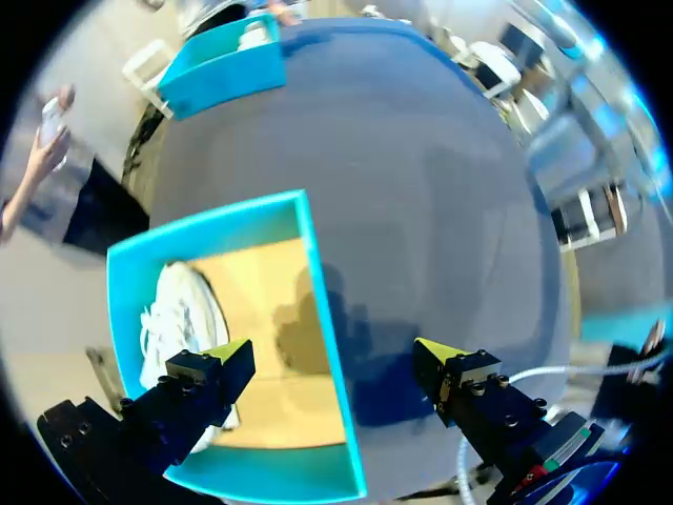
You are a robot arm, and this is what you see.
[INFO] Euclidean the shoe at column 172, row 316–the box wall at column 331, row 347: 22 cm
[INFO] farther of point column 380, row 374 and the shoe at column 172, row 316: Point column 380, row 374
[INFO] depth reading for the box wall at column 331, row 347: 18 cm
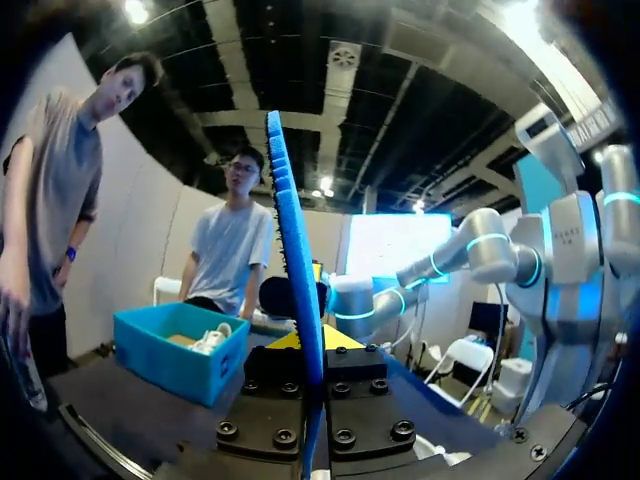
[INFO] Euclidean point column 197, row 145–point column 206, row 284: 533 cm
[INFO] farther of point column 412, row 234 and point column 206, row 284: Point column 412, row 234
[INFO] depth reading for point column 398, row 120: 338 cm
